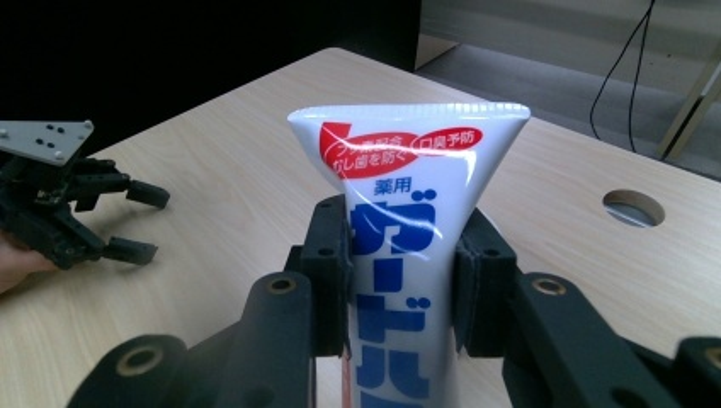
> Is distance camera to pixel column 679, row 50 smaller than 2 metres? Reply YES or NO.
YES
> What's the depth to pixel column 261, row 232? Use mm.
roughly 372 millimetres
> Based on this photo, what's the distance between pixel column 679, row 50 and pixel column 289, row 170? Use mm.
roughly 1287 millimetres
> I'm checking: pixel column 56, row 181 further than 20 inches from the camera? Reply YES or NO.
NO
